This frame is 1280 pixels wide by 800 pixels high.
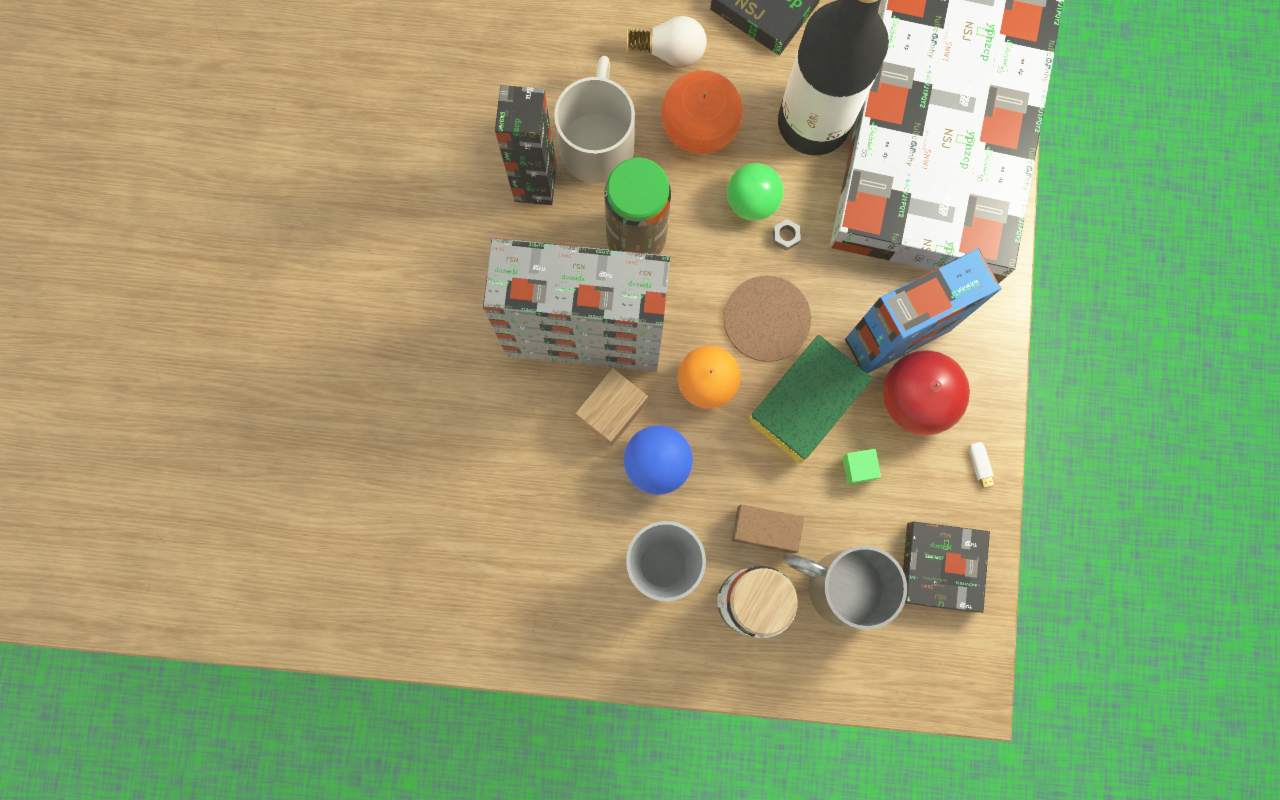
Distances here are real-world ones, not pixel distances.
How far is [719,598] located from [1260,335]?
1.420m

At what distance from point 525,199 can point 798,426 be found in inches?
14.09

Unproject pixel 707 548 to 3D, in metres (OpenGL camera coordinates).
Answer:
(0.066, -0.145, -1.203)

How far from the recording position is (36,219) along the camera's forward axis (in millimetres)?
1248

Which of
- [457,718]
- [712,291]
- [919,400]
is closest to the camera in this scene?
[919,400]

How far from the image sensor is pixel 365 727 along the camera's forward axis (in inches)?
78.96

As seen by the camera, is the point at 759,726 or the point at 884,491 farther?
the point at 759,726

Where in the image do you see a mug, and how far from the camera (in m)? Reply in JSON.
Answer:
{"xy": [595, 126], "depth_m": 1.267}

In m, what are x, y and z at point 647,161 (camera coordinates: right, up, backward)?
(0.007, 0.214, -1.105)

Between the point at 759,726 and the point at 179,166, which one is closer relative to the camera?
the point at 179,166

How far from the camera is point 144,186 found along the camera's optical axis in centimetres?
125.5

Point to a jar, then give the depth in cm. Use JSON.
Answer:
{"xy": [757, 602], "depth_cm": 106.1}

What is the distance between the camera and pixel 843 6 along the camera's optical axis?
1022mm

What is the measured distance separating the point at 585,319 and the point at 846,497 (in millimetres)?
350

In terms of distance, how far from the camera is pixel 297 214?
1.252 meters

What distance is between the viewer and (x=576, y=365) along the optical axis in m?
1.231

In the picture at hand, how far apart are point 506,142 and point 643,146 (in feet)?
0.714

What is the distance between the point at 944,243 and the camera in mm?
1195

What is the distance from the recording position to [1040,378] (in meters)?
2.112
